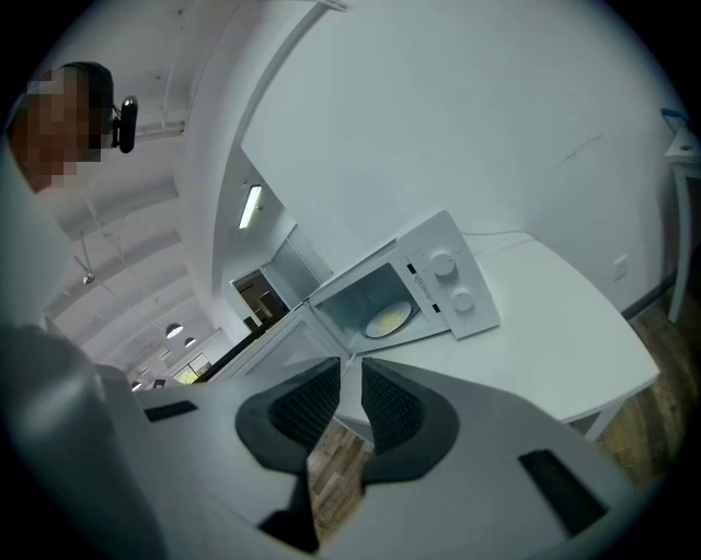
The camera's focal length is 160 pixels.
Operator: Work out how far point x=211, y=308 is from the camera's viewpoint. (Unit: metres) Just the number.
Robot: 3.77
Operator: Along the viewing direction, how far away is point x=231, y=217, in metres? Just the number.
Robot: 1.59
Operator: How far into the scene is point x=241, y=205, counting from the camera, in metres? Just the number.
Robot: 2.72
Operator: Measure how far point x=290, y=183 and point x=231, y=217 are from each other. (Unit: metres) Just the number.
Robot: 1.26
